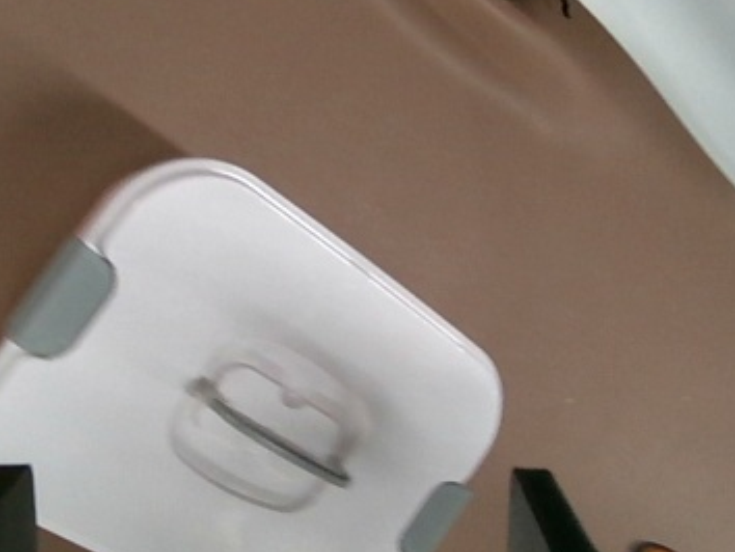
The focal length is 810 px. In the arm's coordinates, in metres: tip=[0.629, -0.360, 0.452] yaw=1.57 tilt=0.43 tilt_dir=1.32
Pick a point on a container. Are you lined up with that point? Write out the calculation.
Container: at (150, 304)
Going straight down, the gripper lands at: (75, 226)
Gap right in the picture: about 0.036 m
Gap up in the picture: about -0.046 m
Picture right, in the arm's axes = (cos(yaw), sin(yaw)) = (cos(1.57), sin(1.57)) = (0.001, 1.000)
Picture up, in the arm's axes = (-sin(yaw), cos(yaw)) = (-1.000, 0.001)
Move = gap right * picture right + gap up * picture up = 0.036 * (0.001, 1.000) + (-0.046) * (-1.000, 0.001) = (0.046, 0.036) m
Goal = tip + move = (0.629, -0.360) + (0.046, 0.036) = (0.675, -0.324) m
Distance to move = sqrt(0.046^2 + 0.036^2) = 0.058 m
Lined up (within 0.02 m)? 0.058 >= 0.02, so no
